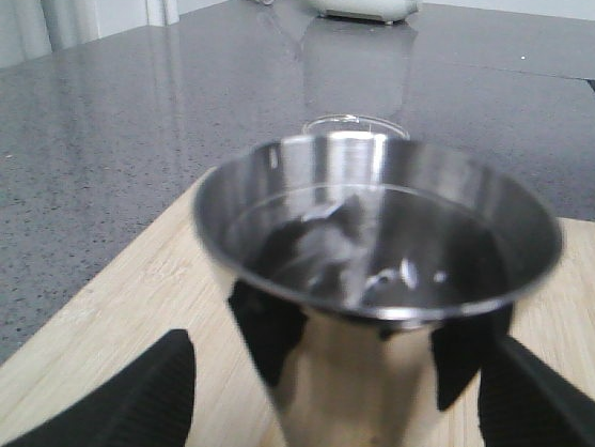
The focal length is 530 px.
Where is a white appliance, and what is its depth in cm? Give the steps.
Pixel: (380, 2)
Opposite edges: (311, 3), (421, 3)
Size in pixels = 421 − 311 = 110 px
Real size ≈ 19.6 cm
Distance = focal length × real size / size in pixels = 530 × 19.6 / 110 = 94.4 cm
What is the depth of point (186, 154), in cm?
39.8
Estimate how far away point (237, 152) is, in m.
0.41
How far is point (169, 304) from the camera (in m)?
0.22
